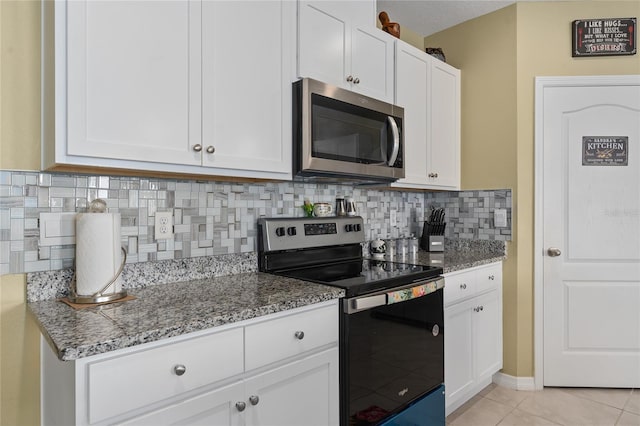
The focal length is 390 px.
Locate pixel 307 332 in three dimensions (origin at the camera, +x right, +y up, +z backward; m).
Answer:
(-0.04, -0.42, -1.36)

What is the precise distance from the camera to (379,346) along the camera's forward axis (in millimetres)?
1592

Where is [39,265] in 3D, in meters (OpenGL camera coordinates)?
(-0.96, -0.18, -1.33)

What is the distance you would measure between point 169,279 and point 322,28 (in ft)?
4.37

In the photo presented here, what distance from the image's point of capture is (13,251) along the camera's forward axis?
1.29m

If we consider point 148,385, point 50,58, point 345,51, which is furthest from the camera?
point 345,51

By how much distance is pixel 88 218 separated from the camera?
4.18 ft

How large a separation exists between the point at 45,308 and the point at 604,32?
338 cm

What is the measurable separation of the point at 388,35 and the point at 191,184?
140 centimetres

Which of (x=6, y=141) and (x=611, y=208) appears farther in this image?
(x=611, y=208)

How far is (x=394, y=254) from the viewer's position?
260cm

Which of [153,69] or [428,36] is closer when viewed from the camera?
[153,69]

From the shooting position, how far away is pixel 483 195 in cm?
281

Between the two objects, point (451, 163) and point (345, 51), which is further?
point (451, 163)

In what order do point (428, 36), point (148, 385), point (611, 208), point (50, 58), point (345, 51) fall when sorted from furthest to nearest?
point (428, 36) → point (611, 208) → point (345, 51) → point (50, 58) → point (148, 385)

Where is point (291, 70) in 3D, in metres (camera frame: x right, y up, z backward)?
(-0.13, 0.63, -1.73)

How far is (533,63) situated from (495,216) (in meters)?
1.07

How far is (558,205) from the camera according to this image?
8.59 ft

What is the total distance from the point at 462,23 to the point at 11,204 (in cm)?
299

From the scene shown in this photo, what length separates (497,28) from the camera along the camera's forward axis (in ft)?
8.96

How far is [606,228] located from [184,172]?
2.67 meters

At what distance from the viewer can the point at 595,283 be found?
2578 millimetres

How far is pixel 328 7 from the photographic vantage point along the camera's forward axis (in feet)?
6.12
